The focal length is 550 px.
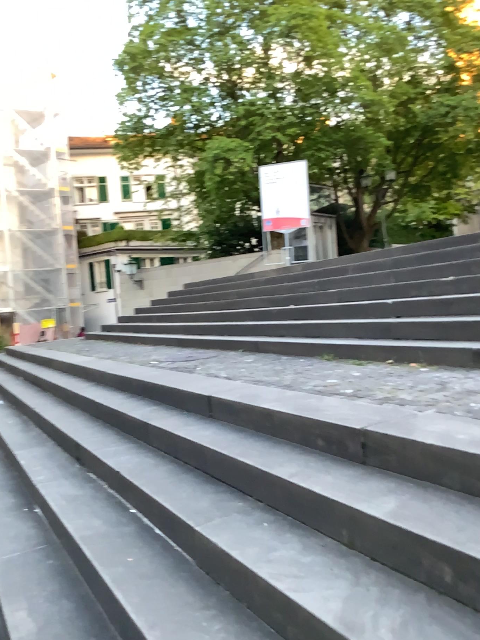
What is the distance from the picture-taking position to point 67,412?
15.8ft

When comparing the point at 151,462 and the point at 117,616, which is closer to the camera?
the point at 117,616

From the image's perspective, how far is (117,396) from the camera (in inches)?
175

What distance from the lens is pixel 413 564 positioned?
157 centimetres

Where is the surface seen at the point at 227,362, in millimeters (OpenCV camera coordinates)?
(-104, 364, 4686)

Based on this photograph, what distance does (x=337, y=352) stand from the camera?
4.54m

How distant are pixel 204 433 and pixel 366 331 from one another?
7.20 ft

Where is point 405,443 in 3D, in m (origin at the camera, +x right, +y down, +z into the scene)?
(0.60, 0.45, 2.00)

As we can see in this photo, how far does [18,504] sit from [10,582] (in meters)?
1.09

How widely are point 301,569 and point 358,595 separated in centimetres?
23

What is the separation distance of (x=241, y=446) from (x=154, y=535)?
57 cm

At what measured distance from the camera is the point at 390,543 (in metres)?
1.64

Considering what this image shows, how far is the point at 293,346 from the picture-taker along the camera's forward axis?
16.3 ft

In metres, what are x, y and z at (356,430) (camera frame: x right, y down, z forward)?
(0.46, 0.44, 2.19)

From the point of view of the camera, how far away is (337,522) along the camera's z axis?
1853 mm

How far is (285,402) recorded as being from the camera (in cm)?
285

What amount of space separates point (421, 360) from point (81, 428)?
8.38 ft

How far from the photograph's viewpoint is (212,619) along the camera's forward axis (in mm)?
1738

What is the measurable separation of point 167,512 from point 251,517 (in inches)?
16.9
